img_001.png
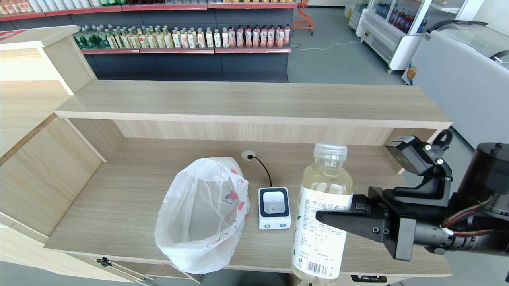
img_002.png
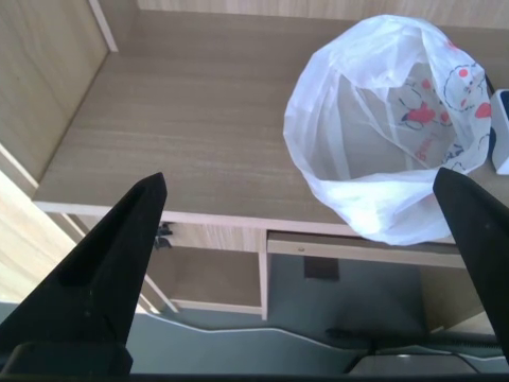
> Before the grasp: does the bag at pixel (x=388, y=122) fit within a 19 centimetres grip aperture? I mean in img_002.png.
No.
